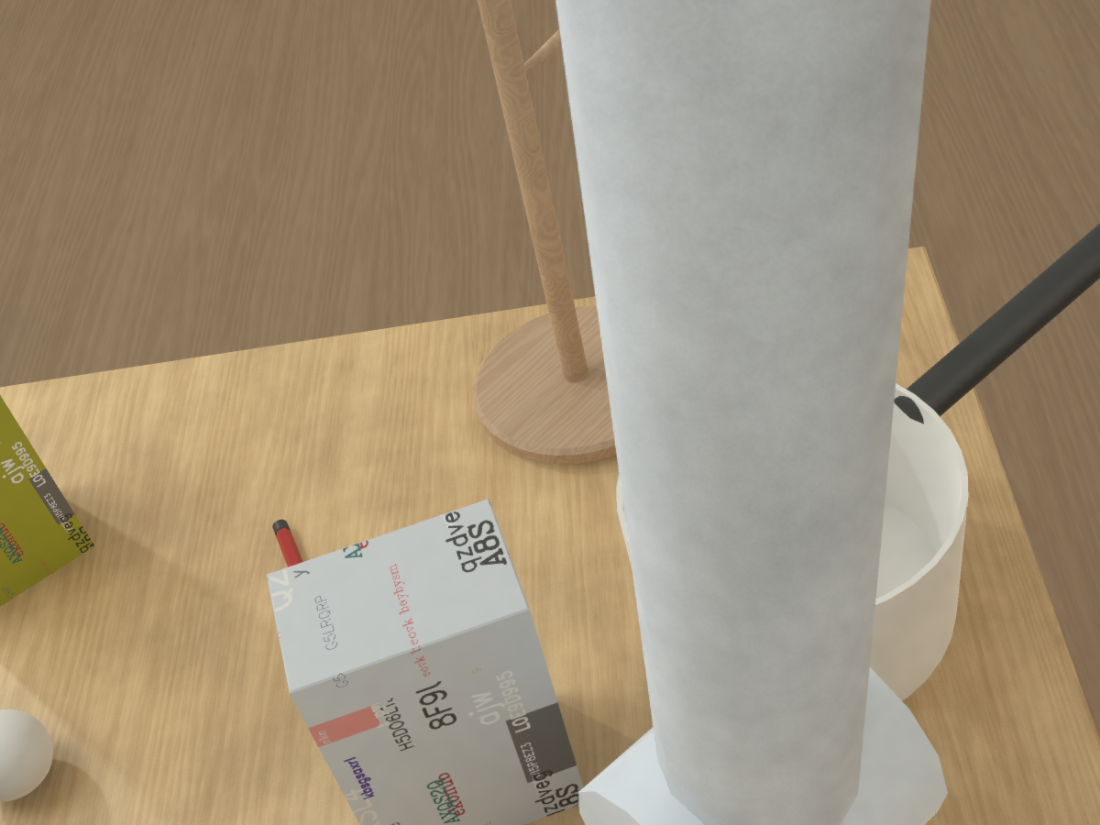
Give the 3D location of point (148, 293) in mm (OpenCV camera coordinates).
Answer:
(-605, -179, 2130)

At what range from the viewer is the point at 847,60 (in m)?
0.27

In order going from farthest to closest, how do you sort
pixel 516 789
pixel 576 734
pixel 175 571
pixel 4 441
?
1. pixel 175 571
2. pixel 4 441
3. pixel 576 734
4. pixel 516 789

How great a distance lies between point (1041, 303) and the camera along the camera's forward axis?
2.392ft

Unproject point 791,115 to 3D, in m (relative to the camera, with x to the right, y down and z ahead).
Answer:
(0.047, -0.058, 0.273)

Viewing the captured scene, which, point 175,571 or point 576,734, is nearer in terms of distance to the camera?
point 576,734

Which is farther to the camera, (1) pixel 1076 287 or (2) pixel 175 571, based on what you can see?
(2) pixel 175 571

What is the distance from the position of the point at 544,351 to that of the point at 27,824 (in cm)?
40.8

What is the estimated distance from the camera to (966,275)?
1852 mm

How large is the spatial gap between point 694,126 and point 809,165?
2.5cm

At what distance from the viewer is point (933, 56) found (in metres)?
2.21

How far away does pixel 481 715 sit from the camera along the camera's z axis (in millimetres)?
622

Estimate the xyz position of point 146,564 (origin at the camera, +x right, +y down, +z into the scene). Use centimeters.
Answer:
(-24.5, 9.2, 85.7)

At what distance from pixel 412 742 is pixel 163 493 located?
0.35m

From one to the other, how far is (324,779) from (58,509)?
0.815 feet

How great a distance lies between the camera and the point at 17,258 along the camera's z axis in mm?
2255

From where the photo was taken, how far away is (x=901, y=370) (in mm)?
863

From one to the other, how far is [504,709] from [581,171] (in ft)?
1.16

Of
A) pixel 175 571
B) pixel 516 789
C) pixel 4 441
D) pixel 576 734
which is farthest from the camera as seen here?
pixel 175 571

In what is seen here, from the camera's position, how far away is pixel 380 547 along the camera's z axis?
62.0 cm

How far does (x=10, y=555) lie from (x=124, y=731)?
0.14 meters

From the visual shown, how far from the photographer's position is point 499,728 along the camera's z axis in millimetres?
632
